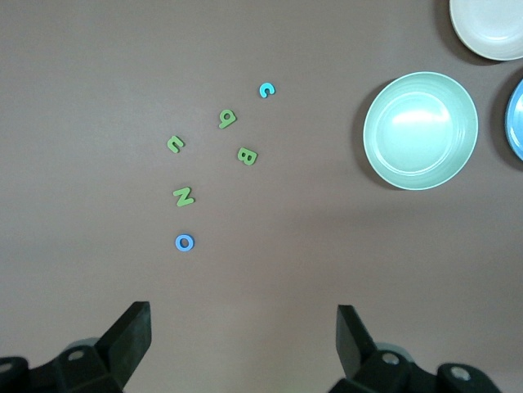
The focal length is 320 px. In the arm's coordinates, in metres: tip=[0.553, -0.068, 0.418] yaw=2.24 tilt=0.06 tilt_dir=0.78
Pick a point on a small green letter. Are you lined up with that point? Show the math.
Small green letter: at (248, 155)
Spot straight below the gripper: (257, 200)
Gap right in the picture ≈ -0.015 m
Gap up in the picture ≈ 0.082 m
Picture right, in the arm's axes = (cos(yaw), sin(yaw)) = (cos(2.24), sin(2.24)) = (-0.620, 0.784)
Picture up, in the arm's axes = (-sin(yaw), cos(yaw)) = (-0.784, -0.620)
Move = gap right * picture right + gap up * picture up = -0.015 * (-0.620, 0.784) + 0.082 * (-0.784, -0.620) = (-0.055, -0.063) m
New position = tip + move = (0.553, -0.068) + (-0.055, -0.063) = (0.498, -0.131) m
Length of the move = sqrt((-0.055)^2 + (-0.063)^2) = 0.084 m
Lined up (within 0.02 m)? 0.084 >= 0.02, so no
